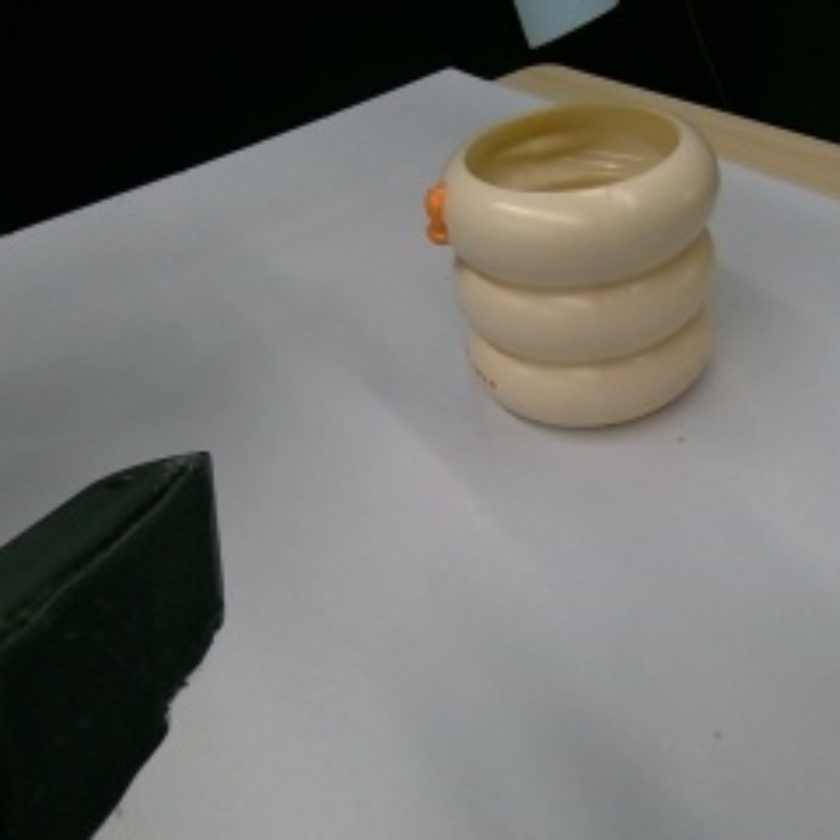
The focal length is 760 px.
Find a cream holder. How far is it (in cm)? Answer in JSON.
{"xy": [572, 194], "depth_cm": 24.5}
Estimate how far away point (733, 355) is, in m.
0.328
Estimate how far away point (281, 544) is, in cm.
28.5
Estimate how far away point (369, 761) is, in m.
0.219
